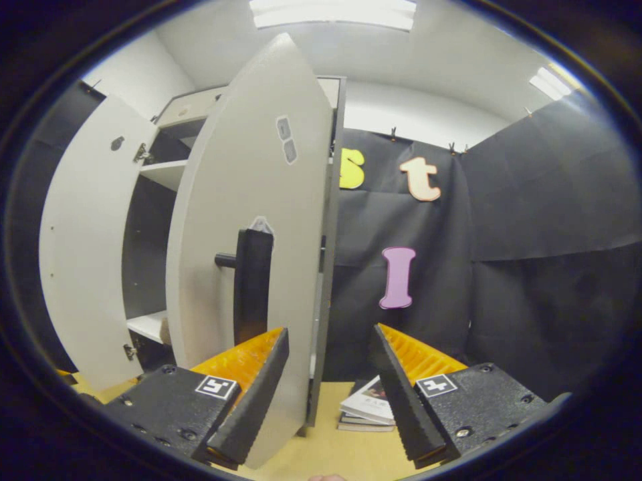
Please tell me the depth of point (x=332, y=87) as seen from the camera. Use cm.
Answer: Around 39.7 cm.
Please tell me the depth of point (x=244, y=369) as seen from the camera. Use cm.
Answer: Around 8.8 cm.
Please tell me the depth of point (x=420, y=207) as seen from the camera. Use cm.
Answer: Around 88.7 cm.
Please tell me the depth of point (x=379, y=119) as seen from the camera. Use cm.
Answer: Around 102.0 cm.
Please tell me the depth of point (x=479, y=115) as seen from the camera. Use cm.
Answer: Around 103.8 cm.
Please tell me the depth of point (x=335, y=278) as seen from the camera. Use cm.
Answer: Around 85.0 cm.
